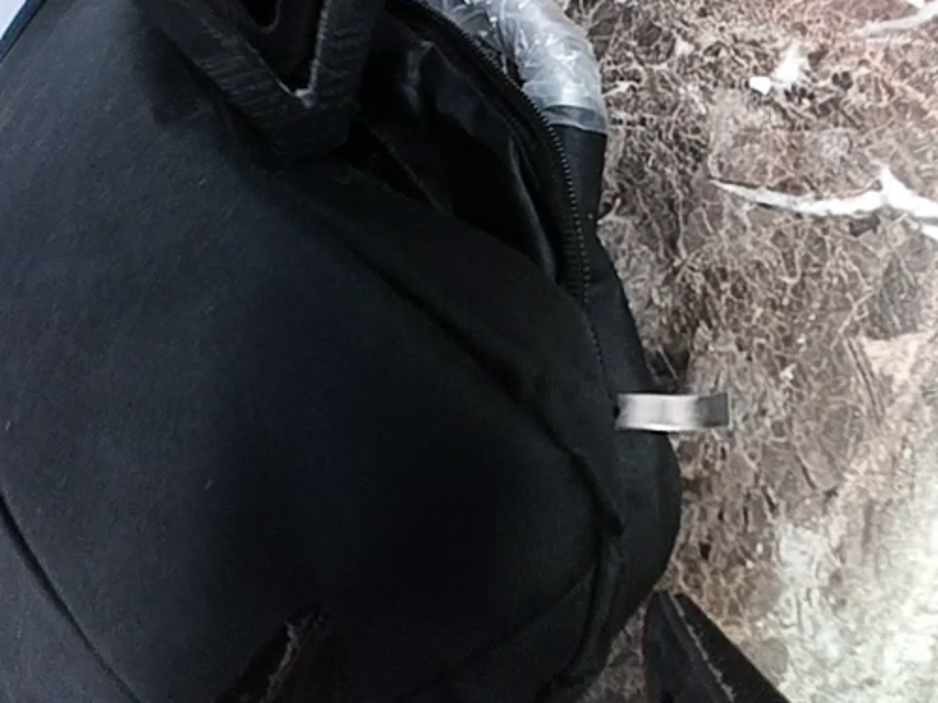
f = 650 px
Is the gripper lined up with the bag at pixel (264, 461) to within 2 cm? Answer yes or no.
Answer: no
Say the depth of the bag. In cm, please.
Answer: around 11.5 cm
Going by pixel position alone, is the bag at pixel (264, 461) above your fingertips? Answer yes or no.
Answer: yes
